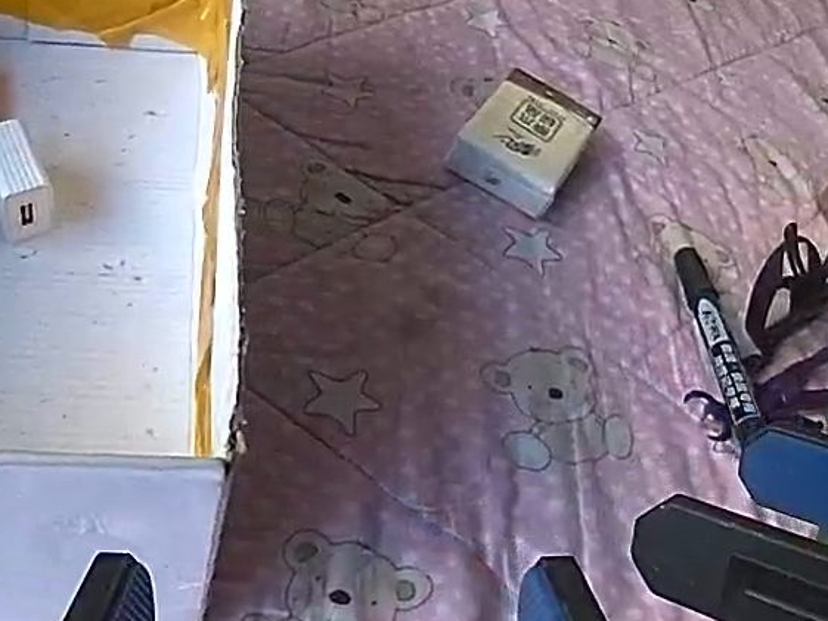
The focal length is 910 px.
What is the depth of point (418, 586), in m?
0.305
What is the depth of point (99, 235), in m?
0.369
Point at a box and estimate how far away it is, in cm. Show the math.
Location: (518, 149)
Edge pixels: (476, 113), (570, 169)
Apparent size = √((570 - 476)² + (169 - 113)²) = 109 px
Actual size ≈ 5.3 cm
Distance = focal length · actual size / apparent size = 910 · 5.3 / 109 = 44.2 cm
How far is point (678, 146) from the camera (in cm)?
48.7
